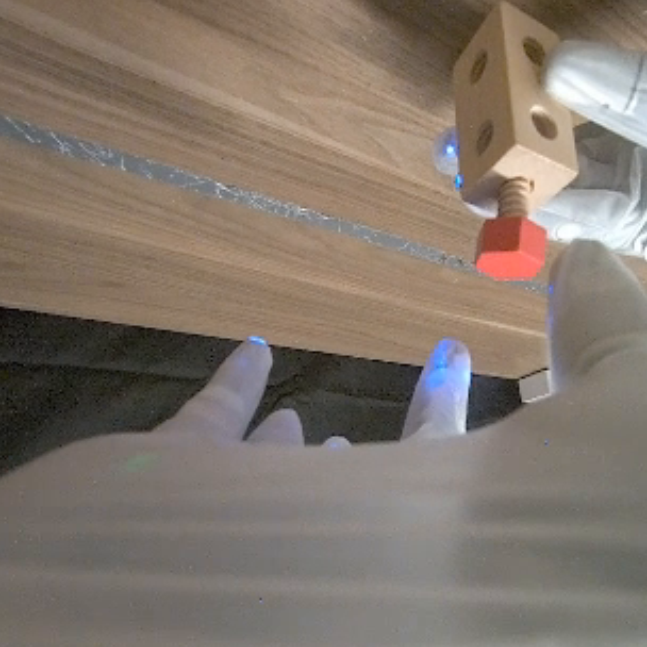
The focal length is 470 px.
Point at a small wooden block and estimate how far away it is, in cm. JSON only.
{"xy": [516, 126], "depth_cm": 15.5}
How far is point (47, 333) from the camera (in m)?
0.50
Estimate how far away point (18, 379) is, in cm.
48.1
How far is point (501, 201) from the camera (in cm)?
16.7
